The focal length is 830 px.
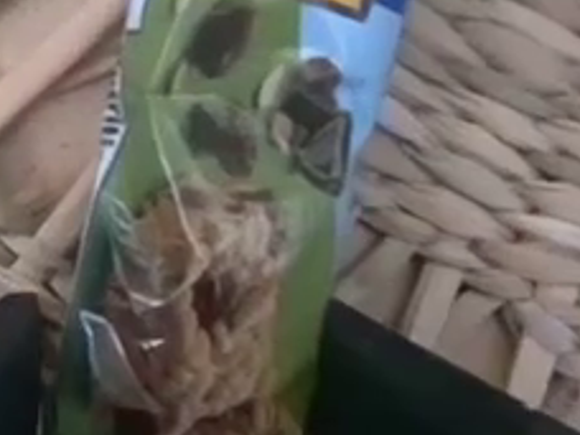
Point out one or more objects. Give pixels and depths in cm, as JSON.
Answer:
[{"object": "granola bar", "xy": [265, 136], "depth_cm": 8.8}]

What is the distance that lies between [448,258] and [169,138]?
4.3 centimetres

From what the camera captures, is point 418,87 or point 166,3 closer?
point 166,3

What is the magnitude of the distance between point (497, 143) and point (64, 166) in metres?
0.054

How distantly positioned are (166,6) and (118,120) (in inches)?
0.52

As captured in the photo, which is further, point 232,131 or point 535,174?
point 535,174

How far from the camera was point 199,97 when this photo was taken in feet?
0.283

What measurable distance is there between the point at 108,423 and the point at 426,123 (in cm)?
5.4

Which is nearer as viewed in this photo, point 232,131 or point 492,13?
point 232,131

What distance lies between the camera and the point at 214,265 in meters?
0.087

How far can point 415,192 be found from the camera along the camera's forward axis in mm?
110

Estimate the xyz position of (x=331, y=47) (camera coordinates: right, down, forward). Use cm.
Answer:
(0.4, -1.8, 8.9)

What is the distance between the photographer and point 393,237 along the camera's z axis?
4.39 inches

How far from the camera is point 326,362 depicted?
9.8cm

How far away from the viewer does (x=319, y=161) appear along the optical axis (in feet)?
0.296

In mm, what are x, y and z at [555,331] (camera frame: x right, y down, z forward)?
(33, 14, 115)

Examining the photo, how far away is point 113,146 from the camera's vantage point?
3.47 inches

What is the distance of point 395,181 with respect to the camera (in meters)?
0.110
